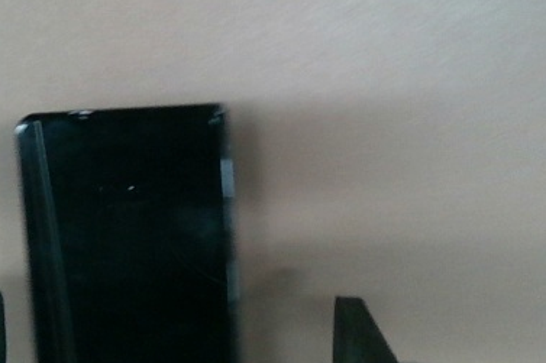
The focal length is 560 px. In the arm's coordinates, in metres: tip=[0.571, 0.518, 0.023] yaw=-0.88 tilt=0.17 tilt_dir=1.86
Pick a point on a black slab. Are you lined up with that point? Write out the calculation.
Black slab: pixel (131, 269)
Where the gripper would land: (180, 293)
Gap right in the picture ≈ -0.016 m
Gap up in the picture ≈ 0.006 m
Picture right, in the arm's axes = (cos(yaw), sin(yaw)) = (cos(-0.88), sin(-0.88)) = (0.637, -0.771)
Picture up, in the arm's axes = (-sin(yaw), cos(yaw)) = (0.771, 0.637)
Move = gap right × picture right + gap up × picture up = -0.016 × (0.637, -0.771) + 0.006 × (0.771, 0.637) = (-0.006, 0.016) m
New position = tip + move = (0.571, 0.518) + (-0.006, 0.016) = (0.565, 0.534) m
Distance to move = √((-0.006)² + 0.016²) = 0.017 m
Lined up (within 0.02 m)? 0.017 < 0.02, so yes
